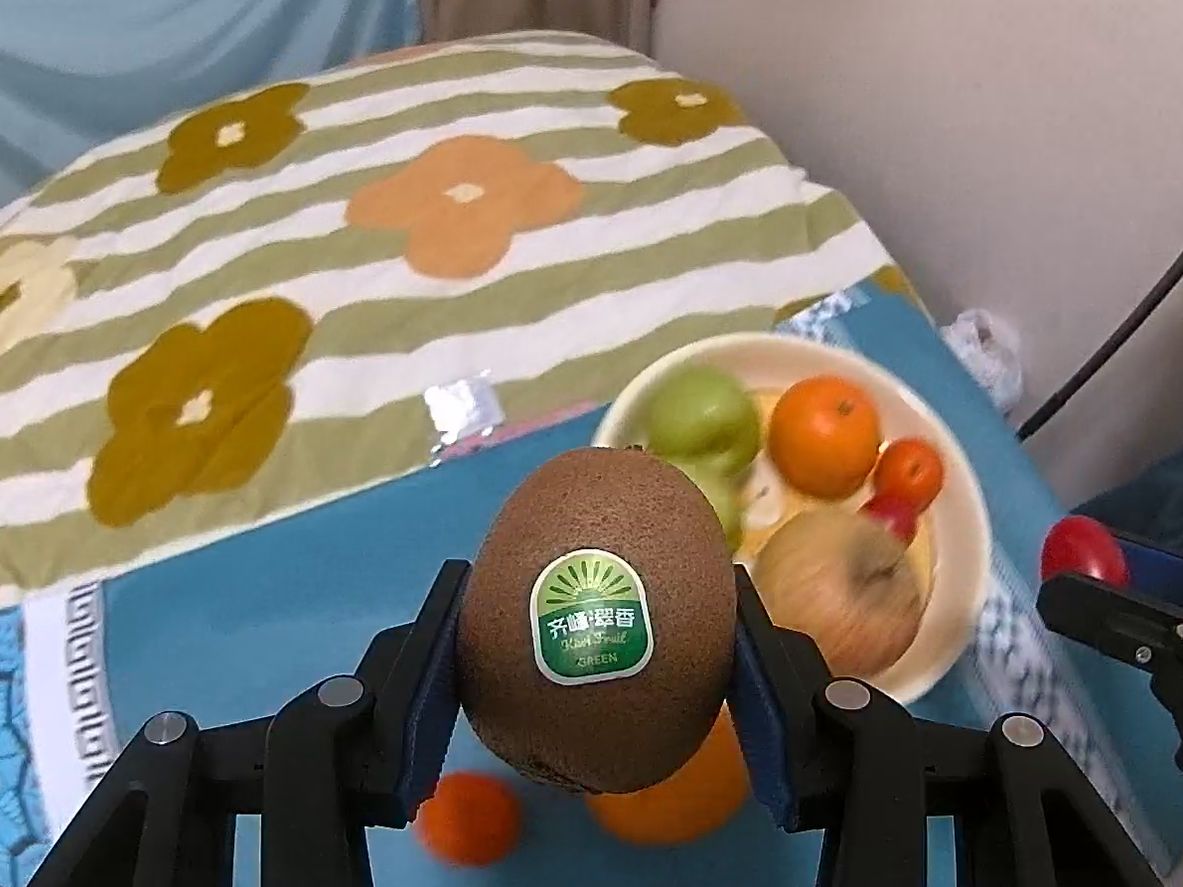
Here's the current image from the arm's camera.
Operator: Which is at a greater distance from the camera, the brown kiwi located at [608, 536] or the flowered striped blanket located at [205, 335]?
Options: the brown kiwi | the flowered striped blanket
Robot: the flowered striped blanket
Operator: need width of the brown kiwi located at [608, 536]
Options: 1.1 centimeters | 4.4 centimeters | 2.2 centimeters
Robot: 4.4 centimeters
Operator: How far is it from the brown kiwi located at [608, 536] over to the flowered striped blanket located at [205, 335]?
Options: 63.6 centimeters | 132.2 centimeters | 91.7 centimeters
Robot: 63.6 centimeters
